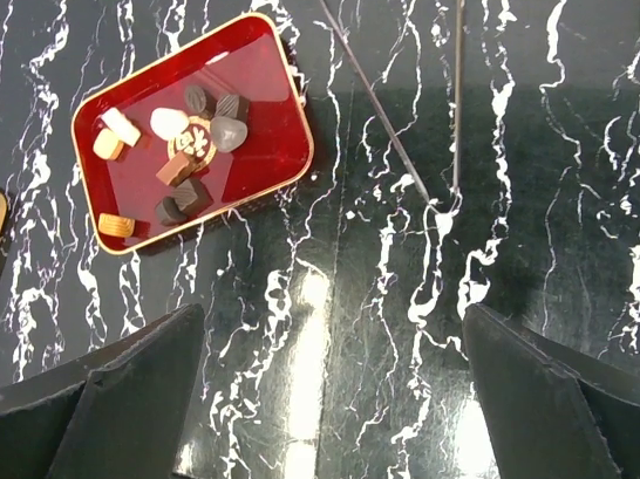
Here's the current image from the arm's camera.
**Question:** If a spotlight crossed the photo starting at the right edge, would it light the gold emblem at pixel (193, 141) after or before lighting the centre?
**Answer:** After

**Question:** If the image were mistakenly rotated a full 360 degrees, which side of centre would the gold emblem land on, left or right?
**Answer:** Left

